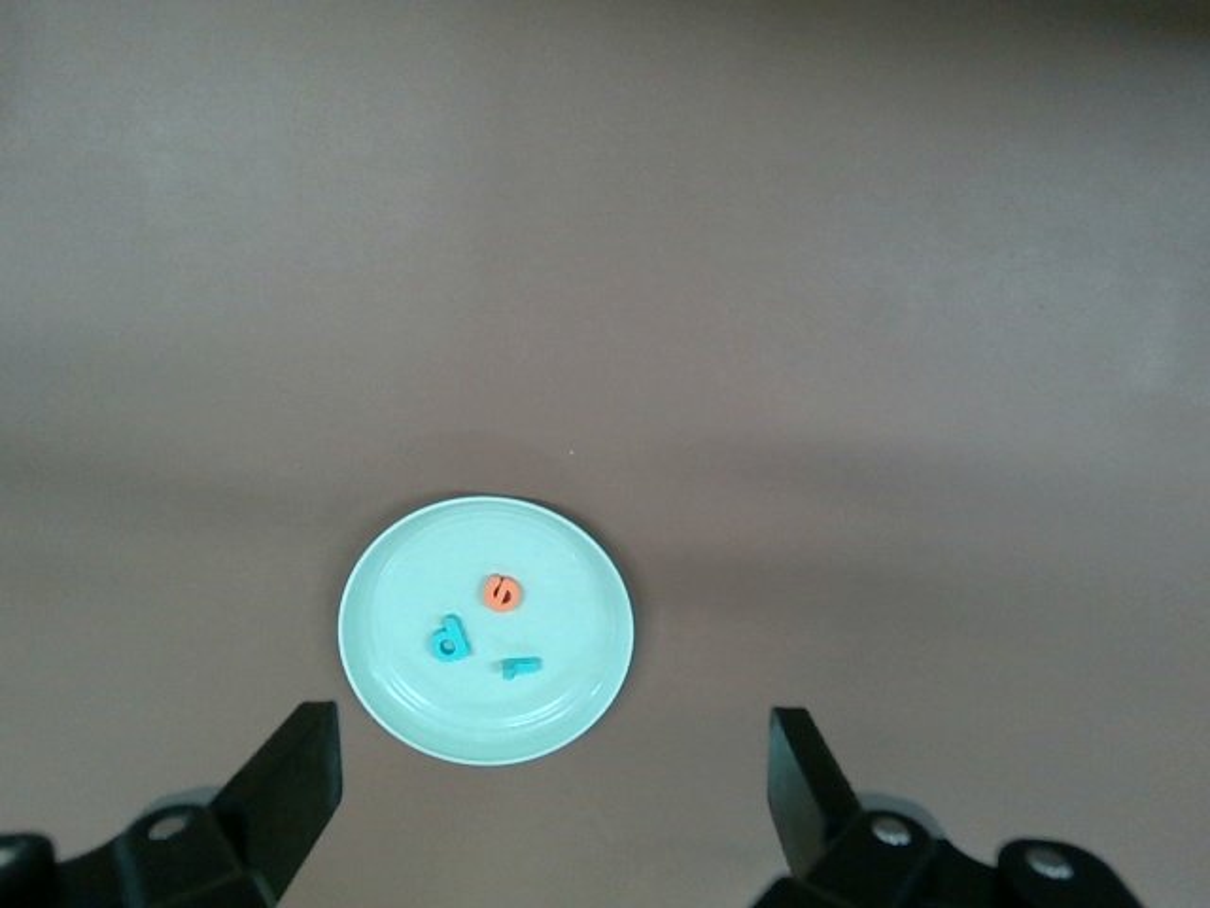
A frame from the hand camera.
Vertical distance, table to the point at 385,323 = 0 in
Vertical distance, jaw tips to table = 13 in
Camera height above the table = 19 in
